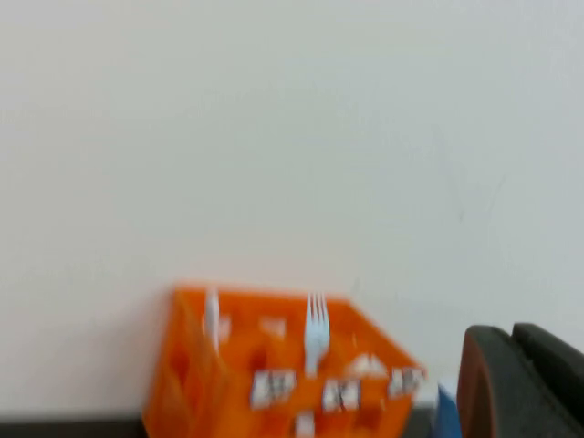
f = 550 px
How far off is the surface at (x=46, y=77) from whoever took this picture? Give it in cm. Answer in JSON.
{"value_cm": 42.5}

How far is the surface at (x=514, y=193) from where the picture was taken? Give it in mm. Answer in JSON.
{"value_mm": 649}

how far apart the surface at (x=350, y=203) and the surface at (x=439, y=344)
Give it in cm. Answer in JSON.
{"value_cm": 24.5}

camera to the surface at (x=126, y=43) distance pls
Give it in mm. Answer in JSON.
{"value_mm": 440}

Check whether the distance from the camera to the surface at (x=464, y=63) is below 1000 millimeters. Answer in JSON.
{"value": true}

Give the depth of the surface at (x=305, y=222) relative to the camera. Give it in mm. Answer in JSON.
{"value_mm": 560}

